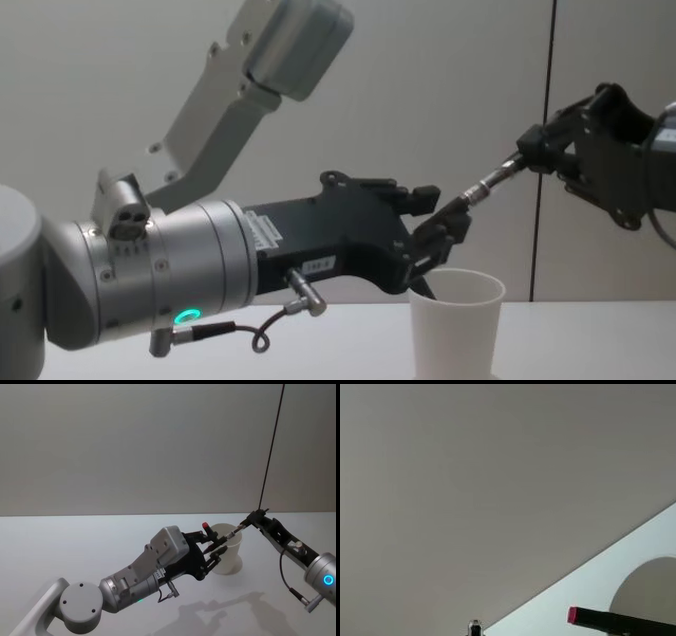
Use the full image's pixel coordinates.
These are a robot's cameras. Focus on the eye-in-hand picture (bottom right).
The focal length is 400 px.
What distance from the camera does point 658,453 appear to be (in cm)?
47.1

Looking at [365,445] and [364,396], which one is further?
[365,445]

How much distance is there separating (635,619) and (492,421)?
26.2cm

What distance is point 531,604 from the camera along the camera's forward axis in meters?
0.689

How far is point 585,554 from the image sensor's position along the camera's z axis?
1.973ft

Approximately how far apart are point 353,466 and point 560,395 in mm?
285

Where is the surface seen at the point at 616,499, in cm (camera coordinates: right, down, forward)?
(13.6, -1.3, 52.2)

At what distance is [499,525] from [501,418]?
0.176 metres

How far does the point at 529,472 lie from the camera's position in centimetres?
50.6

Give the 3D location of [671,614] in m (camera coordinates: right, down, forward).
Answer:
(0.138, 0.089, 0.344)

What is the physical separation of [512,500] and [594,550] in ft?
0.492

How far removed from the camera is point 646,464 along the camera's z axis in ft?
1.585

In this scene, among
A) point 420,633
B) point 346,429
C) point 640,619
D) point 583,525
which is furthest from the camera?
point 420,633

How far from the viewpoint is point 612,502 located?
528mm

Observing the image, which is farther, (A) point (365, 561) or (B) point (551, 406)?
(A) point (365, 561)

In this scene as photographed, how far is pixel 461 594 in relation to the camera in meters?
0.712

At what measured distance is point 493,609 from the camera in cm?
73.7

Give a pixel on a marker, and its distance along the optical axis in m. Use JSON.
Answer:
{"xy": [626, 626], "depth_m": 0.320}
